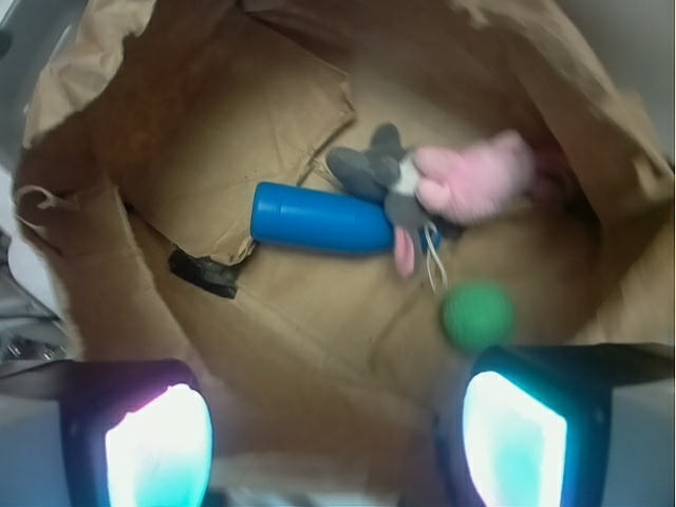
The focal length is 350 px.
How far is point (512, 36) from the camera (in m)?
0.153
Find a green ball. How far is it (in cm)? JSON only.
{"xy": [477, 315], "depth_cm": 22.7}
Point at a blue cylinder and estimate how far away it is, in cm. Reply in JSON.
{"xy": [317, 220], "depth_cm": 20.8}
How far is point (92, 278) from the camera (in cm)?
16.5
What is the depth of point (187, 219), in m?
0.250
